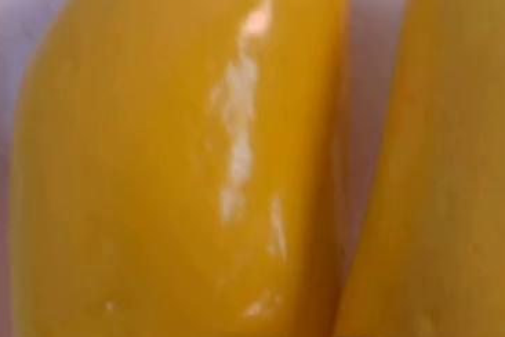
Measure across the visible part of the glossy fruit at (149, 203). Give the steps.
True span ~ 5.4 cm
Opposite edges: (11, 200), (335, 209)
Apparent span = sqrt((335 - 11)**2 + (209 - 200)**2) = 324 px
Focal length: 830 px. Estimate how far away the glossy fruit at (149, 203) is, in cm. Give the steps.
Depth = focal length * true span / apparent span = 830 * 5.4 / 324 = 13.8 cm
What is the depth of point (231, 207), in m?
0.130
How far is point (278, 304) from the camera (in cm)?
13.5
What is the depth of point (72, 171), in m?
0.129
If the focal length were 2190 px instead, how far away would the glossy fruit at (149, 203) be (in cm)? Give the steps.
Depth = focal length * true span / apparent span = 2190 * 5.4 / 324 = 36.5 cm
